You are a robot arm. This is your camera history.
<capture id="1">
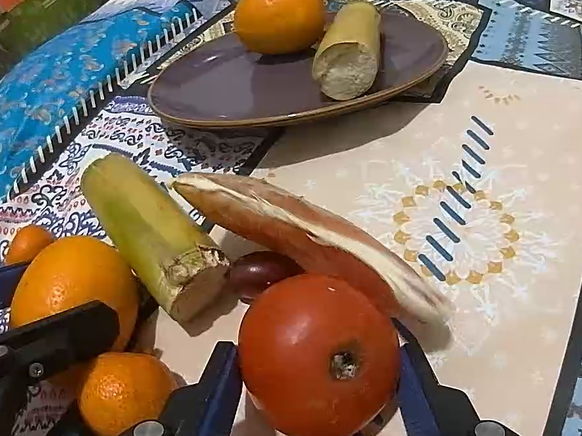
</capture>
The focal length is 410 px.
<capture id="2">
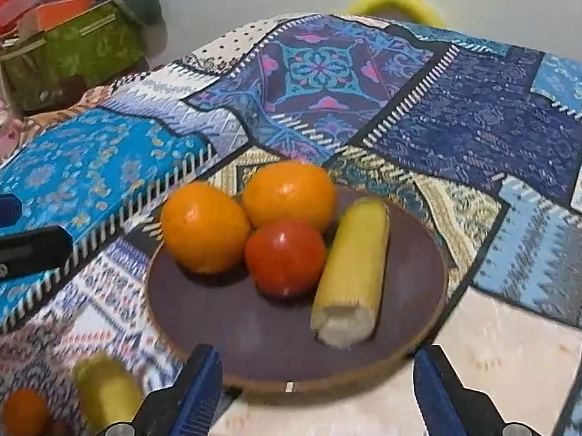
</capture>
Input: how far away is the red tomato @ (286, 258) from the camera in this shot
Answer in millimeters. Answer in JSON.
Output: {"result_mm": 232}
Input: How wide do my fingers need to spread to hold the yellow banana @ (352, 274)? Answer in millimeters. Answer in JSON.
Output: {"result_mm": 35}
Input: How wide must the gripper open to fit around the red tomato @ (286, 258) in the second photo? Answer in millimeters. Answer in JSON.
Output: {"result_mm": 49}
